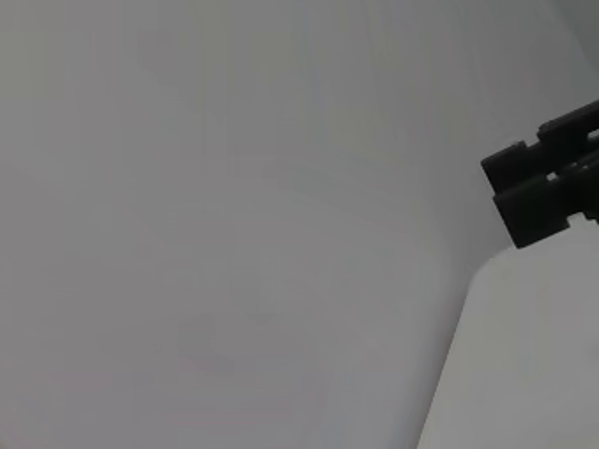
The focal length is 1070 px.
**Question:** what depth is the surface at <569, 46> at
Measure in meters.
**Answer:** 1.099 metres or so.

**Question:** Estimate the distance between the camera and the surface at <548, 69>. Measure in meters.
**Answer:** 1.032 metres or so.

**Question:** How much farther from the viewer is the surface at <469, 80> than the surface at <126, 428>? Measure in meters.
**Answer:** It's 0.424 metres deeper.

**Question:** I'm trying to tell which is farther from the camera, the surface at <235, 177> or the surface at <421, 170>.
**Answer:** That's the surface at <421, 170>.

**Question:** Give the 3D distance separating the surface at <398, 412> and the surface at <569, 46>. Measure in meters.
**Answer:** Somewhere around 0.604 metres.

